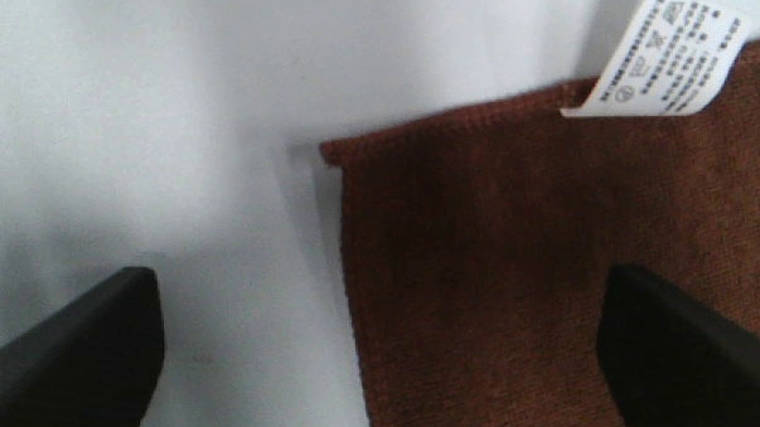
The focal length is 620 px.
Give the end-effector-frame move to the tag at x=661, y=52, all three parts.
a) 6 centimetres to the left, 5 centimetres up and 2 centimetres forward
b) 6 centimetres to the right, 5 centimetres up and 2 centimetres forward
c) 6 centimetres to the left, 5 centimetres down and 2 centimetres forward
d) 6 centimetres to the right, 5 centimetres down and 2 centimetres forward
b)
